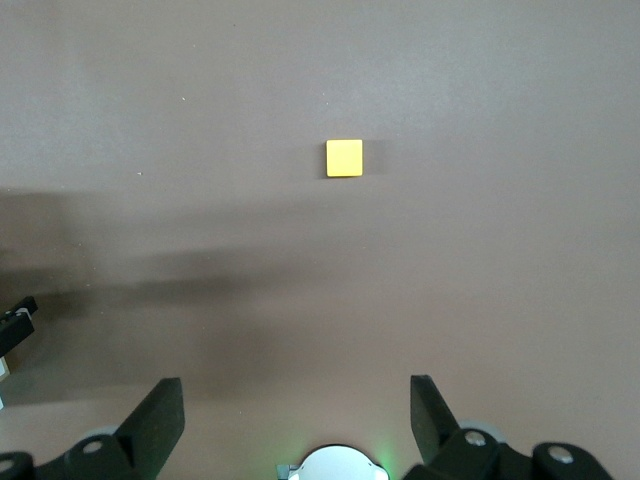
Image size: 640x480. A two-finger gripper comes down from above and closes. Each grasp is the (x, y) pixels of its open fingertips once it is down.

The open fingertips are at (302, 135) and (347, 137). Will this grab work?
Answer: No

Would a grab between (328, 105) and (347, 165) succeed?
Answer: No

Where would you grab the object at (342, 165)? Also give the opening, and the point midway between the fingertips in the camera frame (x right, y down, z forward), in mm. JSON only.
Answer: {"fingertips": [[321, 157], [366, 157]], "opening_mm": 66, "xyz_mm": [32, -124, 569]}

